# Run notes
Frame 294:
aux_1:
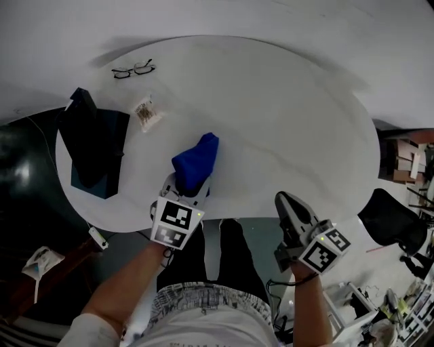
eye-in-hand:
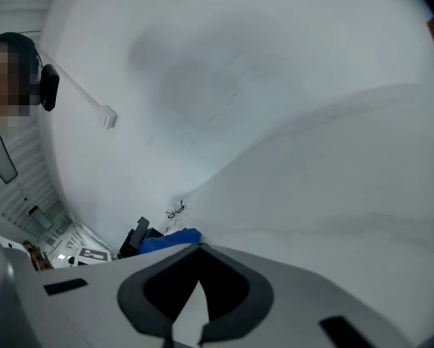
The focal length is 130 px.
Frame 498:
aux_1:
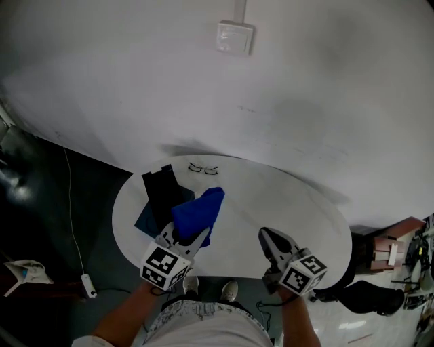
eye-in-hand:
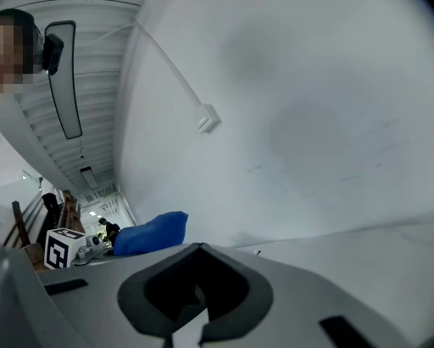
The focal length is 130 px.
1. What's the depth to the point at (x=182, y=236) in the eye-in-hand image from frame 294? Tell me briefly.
Depth: 0.261 m.
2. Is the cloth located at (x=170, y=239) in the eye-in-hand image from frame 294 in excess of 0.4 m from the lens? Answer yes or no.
no
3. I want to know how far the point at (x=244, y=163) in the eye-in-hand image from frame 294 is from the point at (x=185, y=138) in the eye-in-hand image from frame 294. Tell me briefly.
Close to 0.248 m.
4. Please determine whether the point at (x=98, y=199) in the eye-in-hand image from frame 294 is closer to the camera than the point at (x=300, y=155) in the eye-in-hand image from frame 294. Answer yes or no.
no
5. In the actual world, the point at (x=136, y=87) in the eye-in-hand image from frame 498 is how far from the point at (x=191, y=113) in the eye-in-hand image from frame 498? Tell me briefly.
0.691 m
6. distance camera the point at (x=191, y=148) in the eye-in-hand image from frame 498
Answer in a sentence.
I'd say 0.614 m.
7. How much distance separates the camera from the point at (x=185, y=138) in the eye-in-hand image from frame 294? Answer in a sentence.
It's 0.490 m away.
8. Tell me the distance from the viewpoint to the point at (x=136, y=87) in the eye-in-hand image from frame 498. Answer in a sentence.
It's 0.784 m away.
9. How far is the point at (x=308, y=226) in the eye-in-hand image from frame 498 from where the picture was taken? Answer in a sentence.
The depth is 0.380 m.
